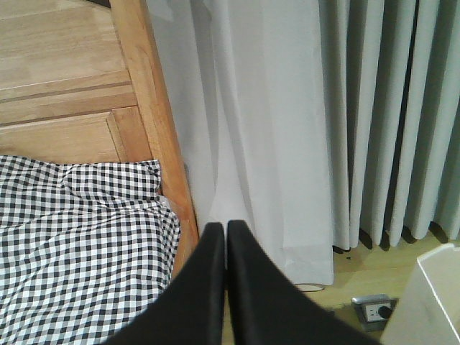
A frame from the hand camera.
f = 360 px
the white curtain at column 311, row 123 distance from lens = 957 mm
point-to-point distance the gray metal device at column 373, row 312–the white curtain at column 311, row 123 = 616 mm
